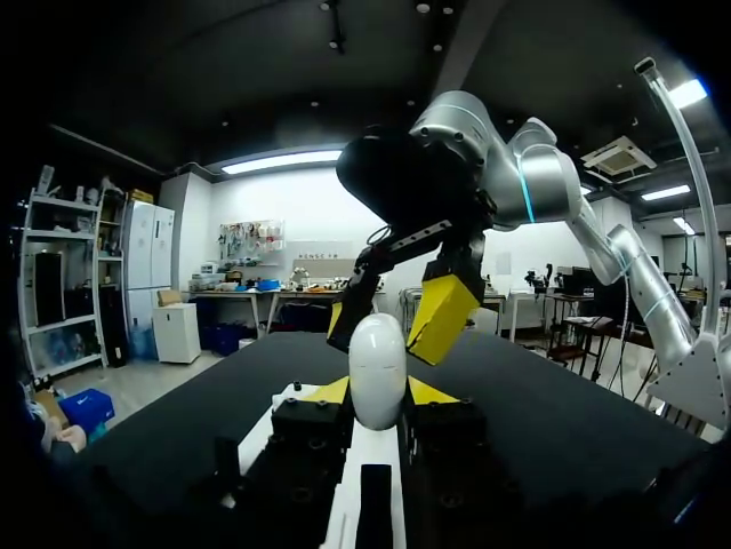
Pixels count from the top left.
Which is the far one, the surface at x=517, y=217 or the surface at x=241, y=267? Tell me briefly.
Looks like the surface at x=241, y=267.
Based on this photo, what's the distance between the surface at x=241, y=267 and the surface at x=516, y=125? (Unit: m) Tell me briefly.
Somewhere around 4.59 meters.
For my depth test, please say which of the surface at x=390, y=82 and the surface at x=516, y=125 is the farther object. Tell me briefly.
My answer is the surface at x=516, y=125.
